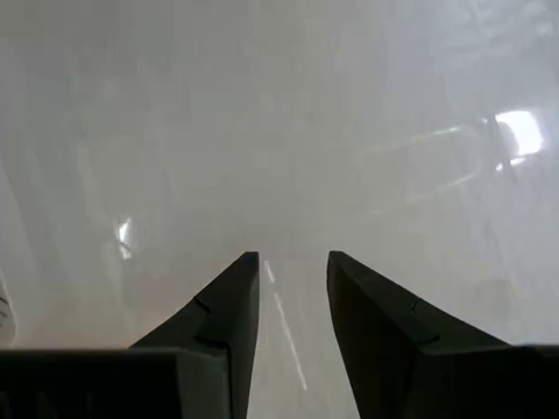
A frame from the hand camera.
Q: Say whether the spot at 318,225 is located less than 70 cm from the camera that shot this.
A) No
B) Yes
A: B)
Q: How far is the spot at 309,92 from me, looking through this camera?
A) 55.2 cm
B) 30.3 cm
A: B)
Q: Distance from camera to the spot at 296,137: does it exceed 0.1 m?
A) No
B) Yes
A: B)
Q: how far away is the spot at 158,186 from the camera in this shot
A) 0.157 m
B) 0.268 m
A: B)
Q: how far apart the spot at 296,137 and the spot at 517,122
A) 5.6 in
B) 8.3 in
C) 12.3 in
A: B)
